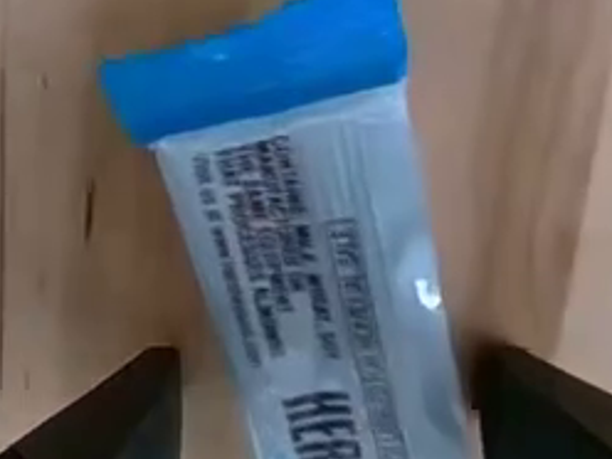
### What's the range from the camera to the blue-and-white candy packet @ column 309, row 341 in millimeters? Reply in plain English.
The blue-and-white candy packet @ column 309, row 341 lies at roughly 98 millimeters from the camera.

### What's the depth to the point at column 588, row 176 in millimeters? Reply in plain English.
From where the picture was taken, the point at column 588, row 176 is about 99 millimeters away.

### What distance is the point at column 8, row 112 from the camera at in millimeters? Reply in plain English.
The estimated depth of the point at column 8, row 112 from the camera is 97 millimeters.

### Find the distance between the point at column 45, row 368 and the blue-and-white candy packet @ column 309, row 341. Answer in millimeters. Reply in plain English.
The distance of the point at column 45, row 368 from the blue-and-white candy packet @ column 309, row 341 is about 38 millimeters.

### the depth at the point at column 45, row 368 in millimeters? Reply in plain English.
The depth of the point at column 45, row 368 is 108 millimeters.

